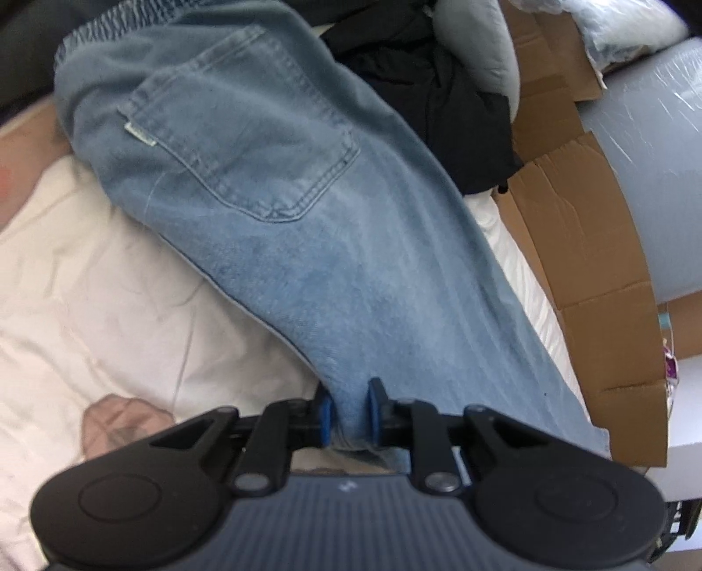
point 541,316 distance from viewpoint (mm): 432
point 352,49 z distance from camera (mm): 268
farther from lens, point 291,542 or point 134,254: point 134,254
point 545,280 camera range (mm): 562
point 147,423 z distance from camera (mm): 156
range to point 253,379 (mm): 198
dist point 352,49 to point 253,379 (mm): 330
